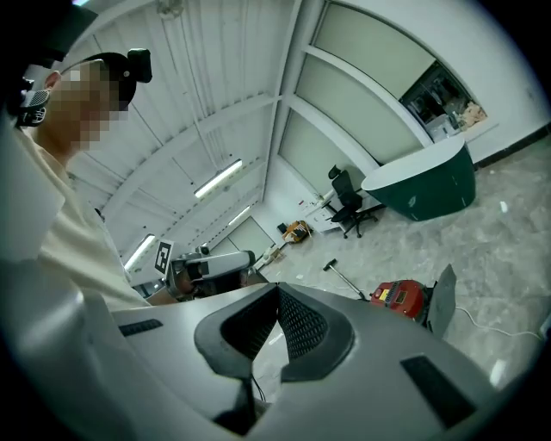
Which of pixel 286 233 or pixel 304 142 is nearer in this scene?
pixel 304 142

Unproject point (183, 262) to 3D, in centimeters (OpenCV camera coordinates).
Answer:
(-15.1, 6.9, 18.4)

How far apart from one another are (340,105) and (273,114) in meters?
1.275

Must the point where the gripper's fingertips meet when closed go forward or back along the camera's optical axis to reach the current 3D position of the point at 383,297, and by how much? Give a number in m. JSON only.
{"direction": "forward", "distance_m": 0.352}

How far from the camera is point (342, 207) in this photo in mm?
2517

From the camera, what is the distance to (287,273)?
315.6cm

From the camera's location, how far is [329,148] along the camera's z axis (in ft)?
7.223

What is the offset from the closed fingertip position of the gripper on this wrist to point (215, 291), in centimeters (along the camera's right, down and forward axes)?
(-9.5, 6.9, 8.9)

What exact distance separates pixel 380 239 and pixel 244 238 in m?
4.688

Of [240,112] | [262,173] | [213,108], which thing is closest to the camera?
[213,108]

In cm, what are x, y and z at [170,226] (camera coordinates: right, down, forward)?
(-265.8, 14.4, 277.1)

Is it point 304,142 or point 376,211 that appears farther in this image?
point 304,142

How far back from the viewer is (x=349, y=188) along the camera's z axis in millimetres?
2047

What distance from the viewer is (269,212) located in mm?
5402

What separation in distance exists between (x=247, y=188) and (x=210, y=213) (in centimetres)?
158.8

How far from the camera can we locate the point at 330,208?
242.4 centimetres

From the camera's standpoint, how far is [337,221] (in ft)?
7.077

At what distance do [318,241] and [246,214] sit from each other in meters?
3.158

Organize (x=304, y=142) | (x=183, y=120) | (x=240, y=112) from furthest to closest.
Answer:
(x=304, y=142) → (x=240, y=112) → (x=183, y=120)

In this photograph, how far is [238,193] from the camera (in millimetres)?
4471

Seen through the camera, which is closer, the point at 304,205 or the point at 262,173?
the point at 304,205

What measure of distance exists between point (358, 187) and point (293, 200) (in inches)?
93.30

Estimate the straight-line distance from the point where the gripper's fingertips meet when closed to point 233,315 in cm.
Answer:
4.7

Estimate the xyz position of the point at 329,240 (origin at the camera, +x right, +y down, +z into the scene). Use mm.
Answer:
(1216, 461, 2808)

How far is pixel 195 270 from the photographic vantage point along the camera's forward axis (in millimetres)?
184

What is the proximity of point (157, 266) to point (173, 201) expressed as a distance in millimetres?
2878

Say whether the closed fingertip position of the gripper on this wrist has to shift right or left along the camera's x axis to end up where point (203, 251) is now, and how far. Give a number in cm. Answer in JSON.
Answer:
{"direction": "left", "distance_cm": 13.9}
